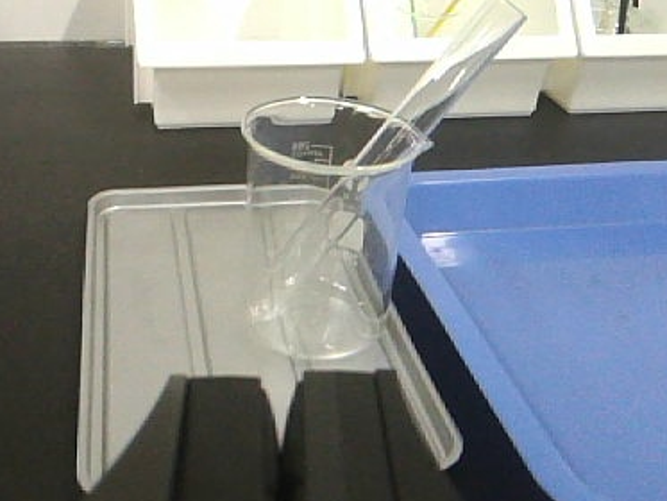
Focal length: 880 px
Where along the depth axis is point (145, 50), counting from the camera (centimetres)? 55.8 cm
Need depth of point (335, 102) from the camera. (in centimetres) 39.9 cm
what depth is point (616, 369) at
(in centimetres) 41.0 cm
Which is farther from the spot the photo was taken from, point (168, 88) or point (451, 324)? Point (168, 88)
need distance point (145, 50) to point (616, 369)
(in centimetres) 34.1 cm
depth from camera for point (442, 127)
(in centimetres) 65.2 cm
